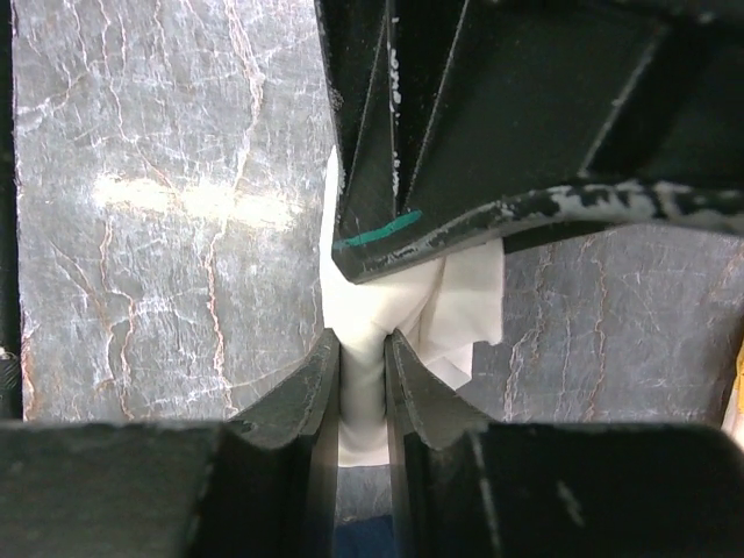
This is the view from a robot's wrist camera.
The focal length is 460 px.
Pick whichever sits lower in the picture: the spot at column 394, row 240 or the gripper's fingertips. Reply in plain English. The gripper's fingertips are lower in the picture.
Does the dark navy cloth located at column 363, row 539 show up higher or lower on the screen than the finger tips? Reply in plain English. In the image, the dark navy cloth located at column 363, row 539 appears lower than the finger tips.
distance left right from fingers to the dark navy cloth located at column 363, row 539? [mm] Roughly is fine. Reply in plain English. That's 1 millimeter to the left.
